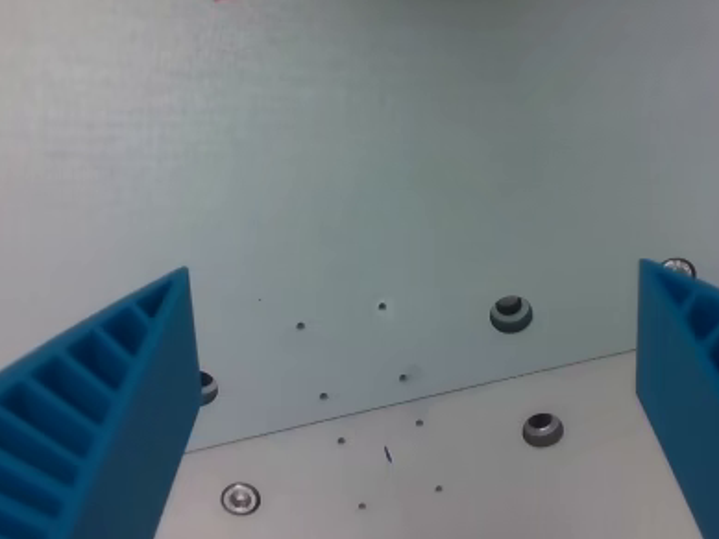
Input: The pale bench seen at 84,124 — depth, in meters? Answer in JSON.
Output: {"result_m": 0.445}
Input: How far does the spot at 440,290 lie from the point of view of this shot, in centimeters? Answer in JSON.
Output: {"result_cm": 47.8}
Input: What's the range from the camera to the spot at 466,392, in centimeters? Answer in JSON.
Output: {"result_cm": 50.2}
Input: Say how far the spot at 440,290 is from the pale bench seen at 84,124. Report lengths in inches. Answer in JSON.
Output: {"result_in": 6.3}
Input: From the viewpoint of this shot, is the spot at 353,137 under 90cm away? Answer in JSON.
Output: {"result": true}
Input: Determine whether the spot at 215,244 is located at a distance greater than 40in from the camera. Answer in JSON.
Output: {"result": false}
